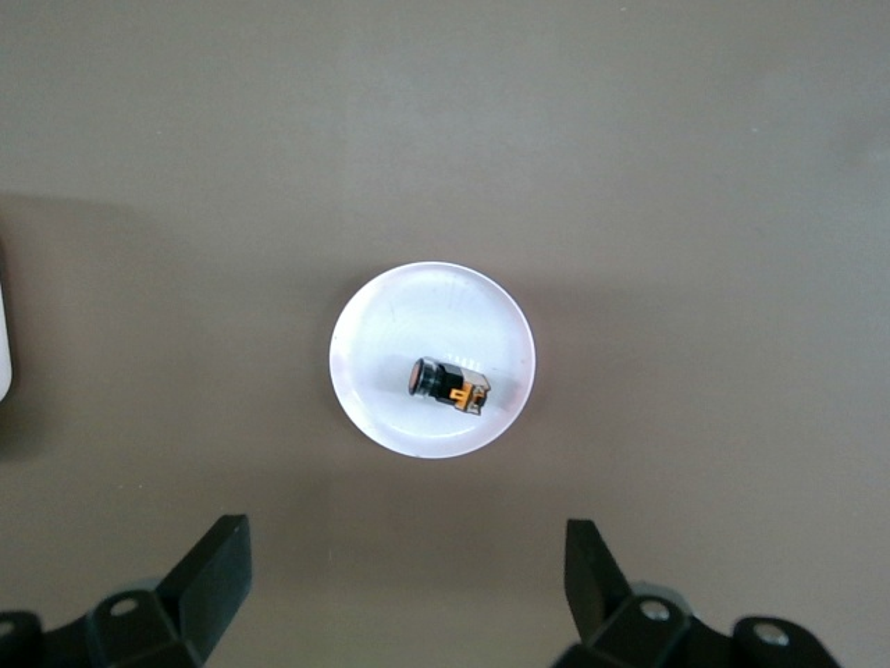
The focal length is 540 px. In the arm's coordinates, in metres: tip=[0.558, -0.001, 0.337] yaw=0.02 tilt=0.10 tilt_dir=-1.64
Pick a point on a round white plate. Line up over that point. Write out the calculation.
Round white plate: pixel (442, 312)
Where the gripper would land: (436, 321)
Gap right in the picture ≈ 0.006 m
Gap up in the picture ≈ 0.009 m
Picture right, in the arm's axes = (cos(yaw), sin(yaw)) = (cos(0.02), sin(0.02)) = (1.000, 0.020)
Picture up, in the arm's axes = (-sin(yaw), cos(yaw)) = (-0.020, 1.000)
Move = gap right × picture right + gap up × picture up = 0.006 × (1.000, 0.020) + 0.009 × (-0.020, 1.000) = (0.006, 0.009) m
Target = tip + move = (0.558, -0.001) + (0.006, 0.009) = (0.564, 0.008) m
Length of the move = √(0.006² + 0.009²) = 0.011 m
Lined up before the move (within 0.02 m)? 0.011 < 0.02, so yes
